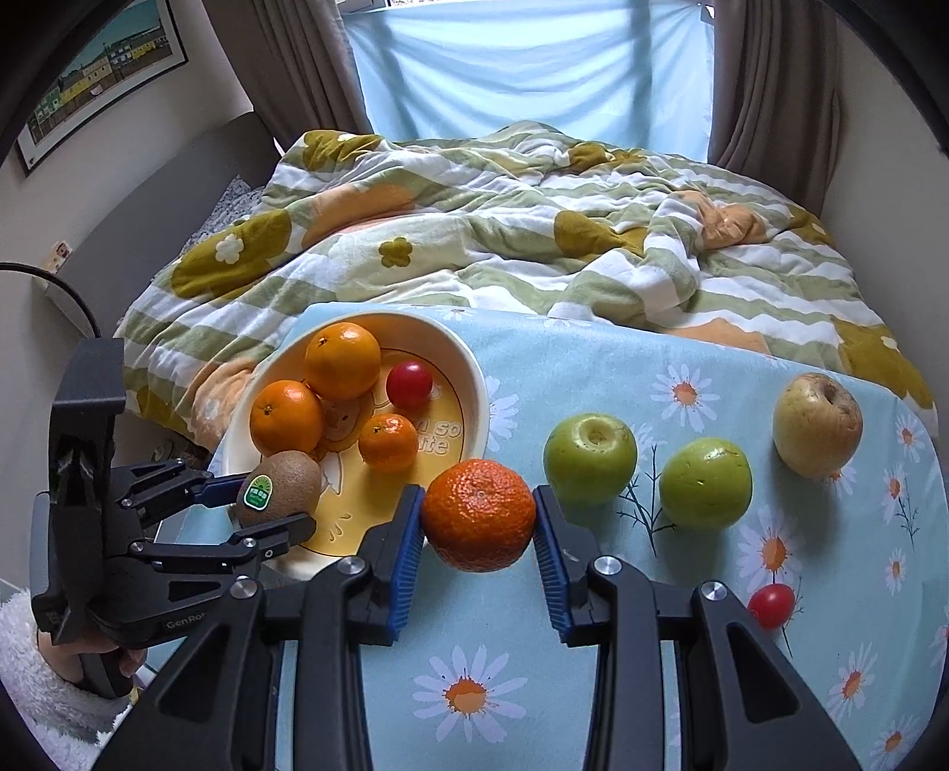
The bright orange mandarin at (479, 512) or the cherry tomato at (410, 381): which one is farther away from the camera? cherry tomato
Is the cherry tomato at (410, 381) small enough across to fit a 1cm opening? no
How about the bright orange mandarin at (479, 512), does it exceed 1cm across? yes
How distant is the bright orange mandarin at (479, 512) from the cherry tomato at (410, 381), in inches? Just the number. 5.8
